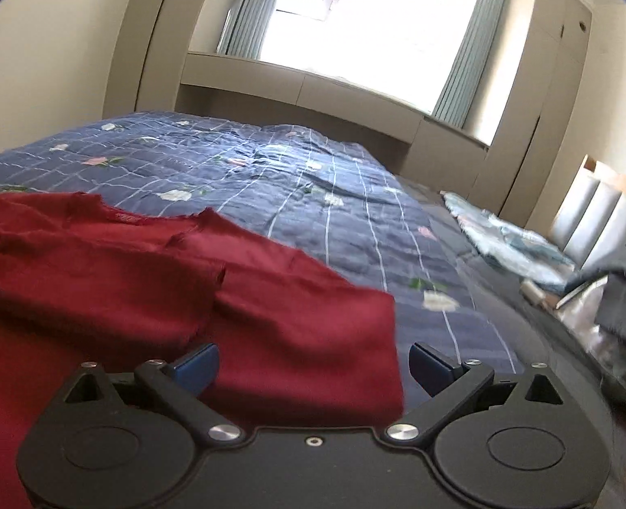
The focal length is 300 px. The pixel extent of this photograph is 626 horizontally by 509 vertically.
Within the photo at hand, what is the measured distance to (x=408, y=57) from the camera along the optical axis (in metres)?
1.84

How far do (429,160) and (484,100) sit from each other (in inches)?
29.33

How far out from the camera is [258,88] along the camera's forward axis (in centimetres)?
149.6

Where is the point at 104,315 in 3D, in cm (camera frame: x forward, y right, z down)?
(14.8, -12.5, 3.5)

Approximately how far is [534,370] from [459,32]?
2.63 meters

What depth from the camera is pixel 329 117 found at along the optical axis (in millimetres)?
1658

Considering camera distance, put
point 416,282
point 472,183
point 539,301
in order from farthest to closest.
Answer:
point 472,183
point 539,301
point 416,282

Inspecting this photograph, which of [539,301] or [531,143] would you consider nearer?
[539,301]

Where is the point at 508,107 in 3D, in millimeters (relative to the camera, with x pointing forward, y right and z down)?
(1424, 1193, -925)

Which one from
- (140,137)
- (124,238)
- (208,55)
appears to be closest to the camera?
(124,238)

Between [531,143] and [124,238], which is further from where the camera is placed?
[531,143]

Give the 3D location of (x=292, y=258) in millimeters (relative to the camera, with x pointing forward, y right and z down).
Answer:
(285, -19, 4)

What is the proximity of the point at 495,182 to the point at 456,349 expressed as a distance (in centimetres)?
183.5

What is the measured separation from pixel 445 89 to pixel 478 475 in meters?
2.34

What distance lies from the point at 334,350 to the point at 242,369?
58 mm

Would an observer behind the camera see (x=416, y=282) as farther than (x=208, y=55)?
No

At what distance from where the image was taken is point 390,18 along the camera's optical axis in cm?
173.3

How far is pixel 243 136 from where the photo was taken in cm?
88.7

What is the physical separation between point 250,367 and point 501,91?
2.13 meters

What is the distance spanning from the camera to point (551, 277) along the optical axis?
68.6cm

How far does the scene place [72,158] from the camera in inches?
16.34

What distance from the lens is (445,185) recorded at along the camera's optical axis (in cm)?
170.3

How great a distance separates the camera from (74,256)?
19.6cm
